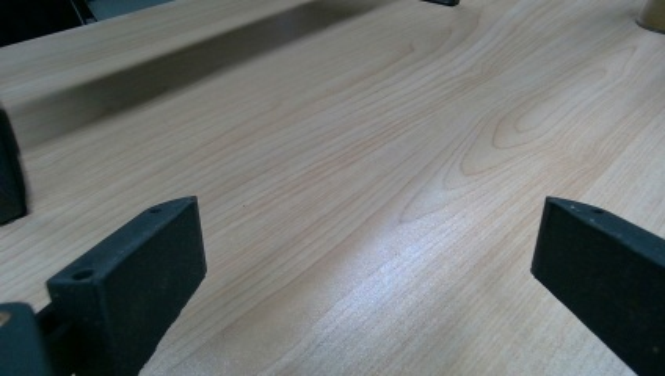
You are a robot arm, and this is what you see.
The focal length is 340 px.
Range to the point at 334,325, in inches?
It's 6.6 inches away.

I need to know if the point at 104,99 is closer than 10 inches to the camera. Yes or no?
no

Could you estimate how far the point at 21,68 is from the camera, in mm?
Estimated at 446 millimetres.

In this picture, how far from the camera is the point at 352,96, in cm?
It's about 32.7 centimetres away.

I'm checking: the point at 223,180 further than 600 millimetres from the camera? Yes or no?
no

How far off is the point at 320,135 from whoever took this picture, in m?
About 0.284 metres from the camera.

